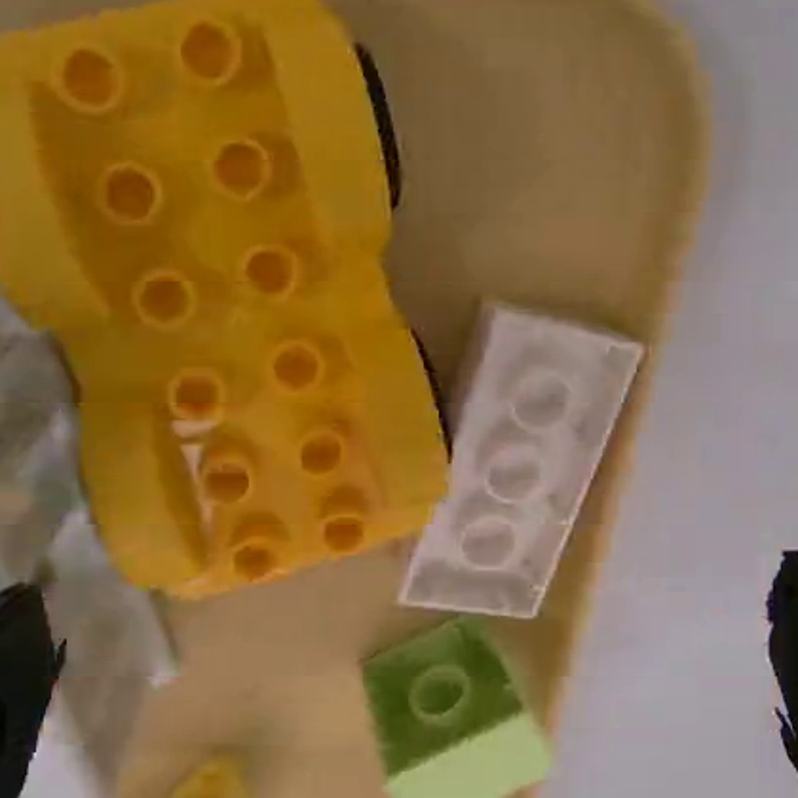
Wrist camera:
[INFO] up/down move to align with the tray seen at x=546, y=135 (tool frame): 47 mm up.
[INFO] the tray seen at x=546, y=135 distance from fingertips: 92 mm.
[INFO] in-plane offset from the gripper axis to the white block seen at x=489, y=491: 16 mm to the right and 20 mm down.
